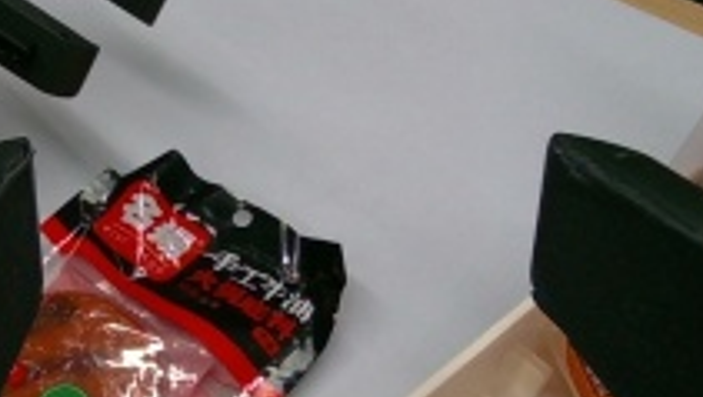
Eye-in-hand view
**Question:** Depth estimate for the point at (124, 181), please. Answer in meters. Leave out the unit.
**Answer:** 0.293

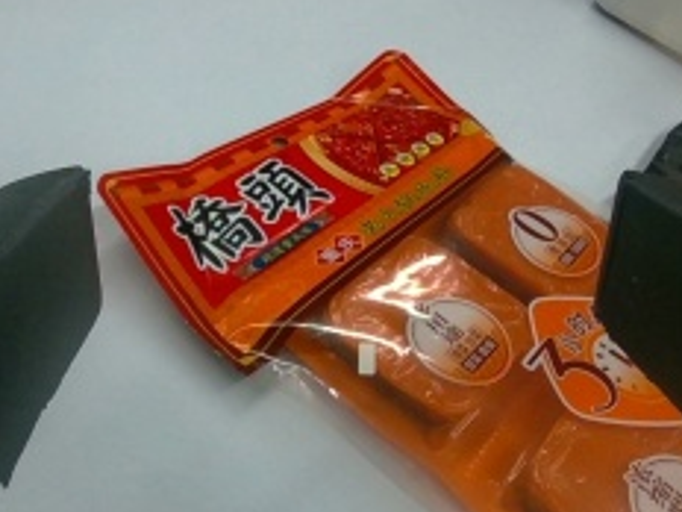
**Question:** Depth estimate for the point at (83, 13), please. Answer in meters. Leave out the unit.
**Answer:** 0.327

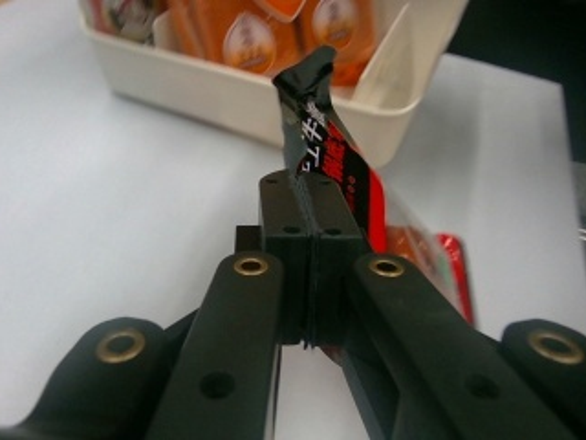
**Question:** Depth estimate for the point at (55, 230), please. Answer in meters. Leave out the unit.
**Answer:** 0.206

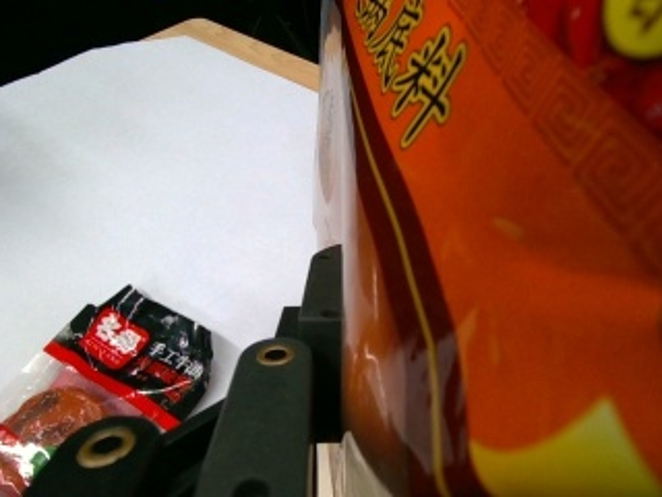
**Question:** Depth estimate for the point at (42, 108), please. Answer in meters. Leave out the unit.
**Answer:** 0.547

